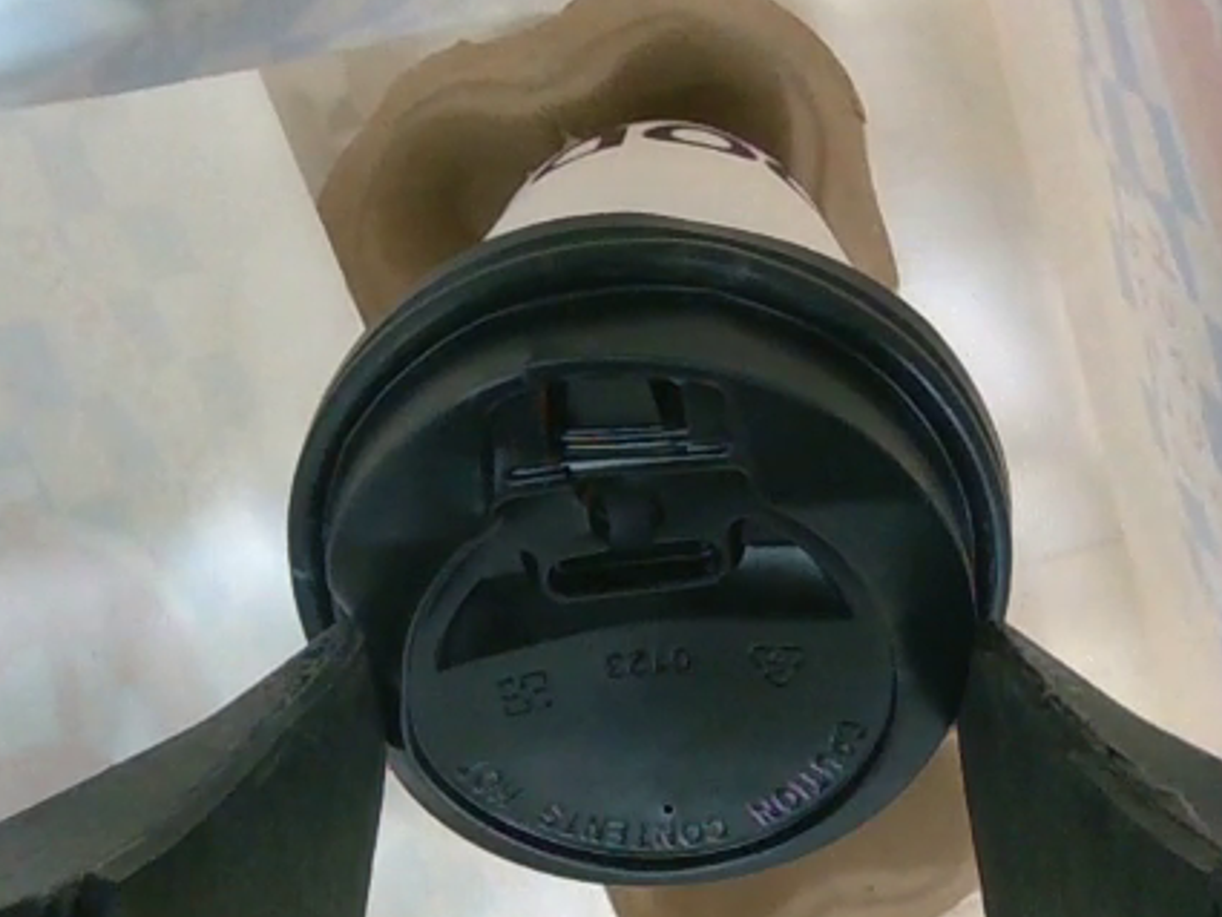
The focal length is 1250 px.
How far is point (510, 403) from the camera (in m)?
0.128
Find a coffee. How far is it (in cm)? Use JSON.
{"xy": [642, 372], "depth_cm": 12.7}
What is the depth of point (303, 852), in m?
0.107
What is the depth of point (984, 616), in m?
0.142
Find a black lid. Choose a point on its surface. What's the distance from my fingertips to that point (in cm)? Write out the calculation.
Where the fingertips would meet: at (676, 644), depth ~ 15.0 cm
Black lid: at (642, 760), depth ~ 14.9 cm
Forward = object depth - fingertip depth = 14.9 - 15.0 = -0.1 cm
Right of the fingertips ~ -0.4 cm
Down from the fingertips ~ 1.4 cm
Straight-line distance = sqrt(forward**2 + right**2 + down**2) = sqrt((-0.1)**2 + (-0.4)**2 + 1.4**2) = 1.5 cm
